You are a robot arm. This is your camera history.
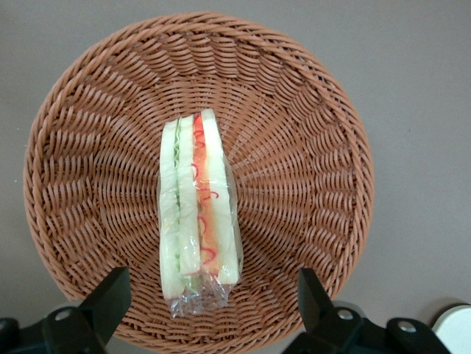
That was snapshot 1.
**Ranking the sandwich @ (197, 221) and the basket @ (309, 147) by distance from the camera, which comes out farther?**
basket

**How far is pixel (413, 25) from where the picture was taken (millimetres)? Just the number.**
274

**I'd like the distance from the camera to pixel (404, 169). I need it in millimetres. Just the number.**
293

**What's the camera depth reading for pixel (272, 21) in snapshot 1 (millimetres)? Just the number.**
271

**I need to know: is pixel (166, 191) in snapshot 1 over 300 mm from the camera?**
no

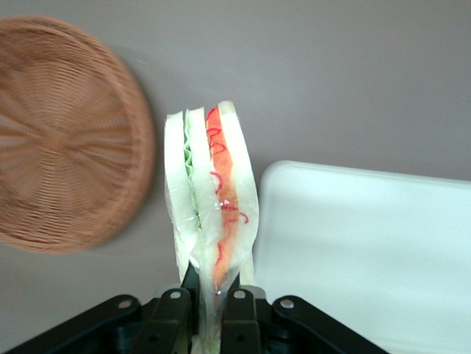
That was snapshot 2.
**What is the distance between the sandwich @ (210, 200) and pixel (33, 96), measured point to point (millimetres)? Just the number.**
368

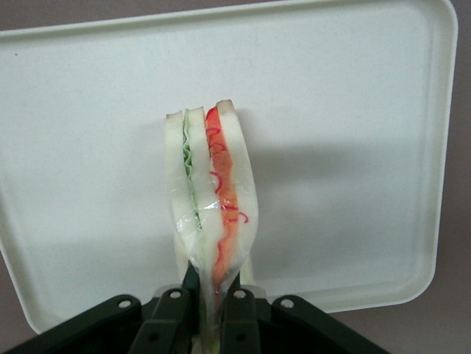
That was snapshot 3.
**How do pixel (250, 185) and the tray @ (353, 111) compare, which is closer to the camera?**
pixel (250, 185)

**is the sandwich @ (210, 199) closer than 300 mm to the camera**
yes

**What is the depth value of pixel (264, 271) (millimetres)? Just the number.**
267

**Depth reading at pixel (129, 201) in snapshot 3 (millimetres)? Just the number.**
244

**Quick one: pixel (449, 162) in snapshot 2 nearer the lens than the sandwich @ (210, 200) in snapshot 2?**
no

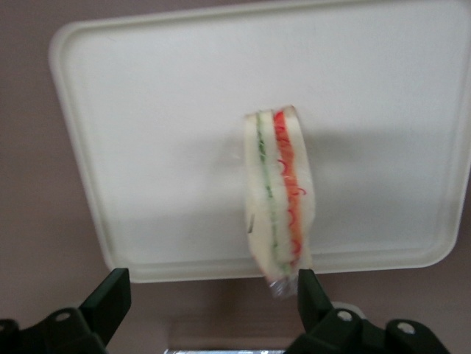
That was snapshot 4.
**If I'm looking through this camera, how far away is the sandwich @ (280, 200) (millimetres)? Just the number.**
226

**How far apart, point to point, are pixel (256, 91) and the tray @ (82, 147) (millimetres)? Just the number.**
181

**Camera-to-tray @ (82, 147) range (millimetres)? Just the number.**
284

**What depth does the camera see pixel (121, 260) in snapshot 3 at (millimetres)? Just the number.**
259

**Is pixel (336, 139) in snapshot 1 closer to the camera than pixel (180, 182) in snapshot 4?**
yes

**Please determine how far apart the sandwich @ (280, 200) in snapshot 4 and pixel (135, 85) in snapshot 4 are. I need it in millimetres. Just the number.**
168

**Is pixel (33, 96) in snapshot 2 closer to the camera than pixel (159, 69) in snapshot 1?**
no

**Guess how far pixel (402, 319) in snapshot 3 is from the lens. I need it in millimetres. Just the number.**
290

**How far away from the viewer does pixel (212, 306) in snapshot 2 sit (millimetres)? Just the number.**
133

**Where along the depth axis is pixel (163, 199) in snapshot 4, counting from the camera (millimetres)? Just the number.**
301

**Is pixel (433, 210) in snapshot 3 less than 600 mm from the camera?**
yes

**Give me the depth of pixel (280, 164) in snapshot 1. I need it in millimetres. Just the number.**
273

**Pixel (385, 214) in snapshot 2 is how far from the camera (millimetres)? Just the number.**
397

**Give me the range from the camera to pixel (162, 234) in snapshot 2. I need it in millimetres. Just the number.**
419

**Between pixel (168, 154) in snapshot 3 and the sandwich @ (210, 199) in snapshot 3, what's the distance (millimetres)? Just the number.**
42

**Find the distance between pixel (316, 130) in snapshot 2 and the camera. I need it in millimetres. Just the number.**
386

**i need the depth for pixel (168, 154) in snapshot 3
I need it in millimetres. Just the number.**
173

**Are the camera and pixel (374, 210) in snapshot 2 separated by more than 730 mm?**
no

